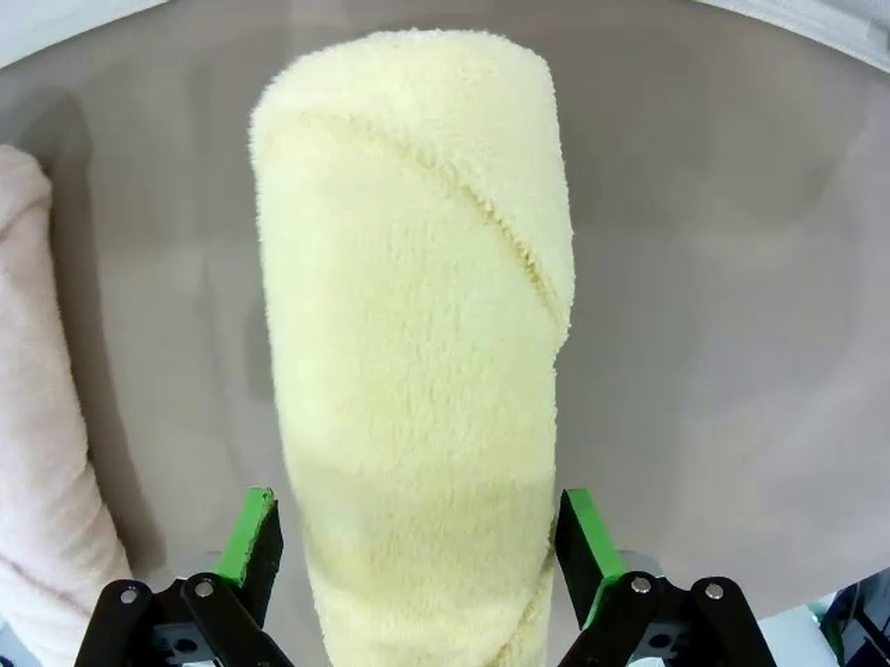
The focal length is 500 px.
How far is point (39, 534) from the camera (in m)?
0.12
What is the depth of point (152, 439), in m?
0.17
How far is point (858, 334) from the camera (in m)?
0.16
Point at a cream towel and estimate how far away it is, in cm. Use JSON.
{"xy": [60, 548], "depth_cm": 12.9}
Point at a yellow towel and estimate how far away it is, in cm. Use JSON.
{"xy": [419, 271], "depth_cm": 8.6}
